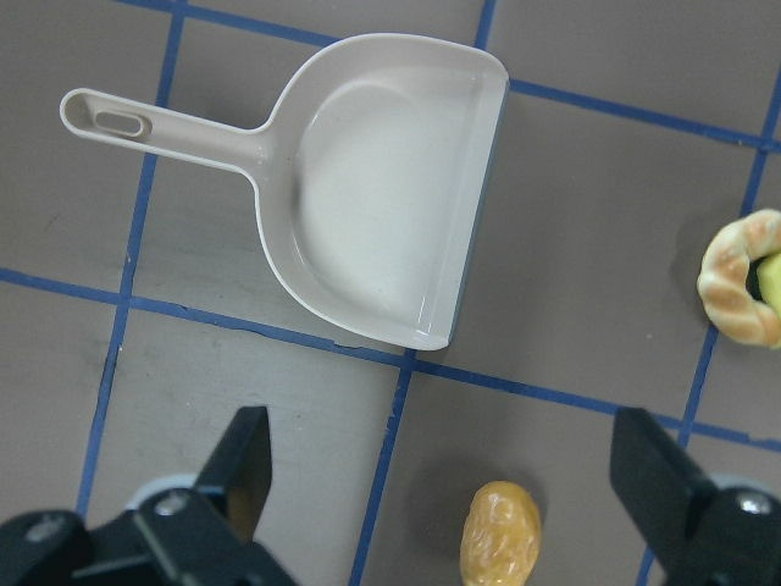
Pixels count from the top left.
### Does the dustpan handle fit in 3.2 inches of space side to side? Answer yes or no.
yes

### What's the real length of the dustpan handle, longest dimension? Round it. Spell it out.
six inches

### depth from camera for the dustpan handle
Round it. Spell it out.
eighteen inches

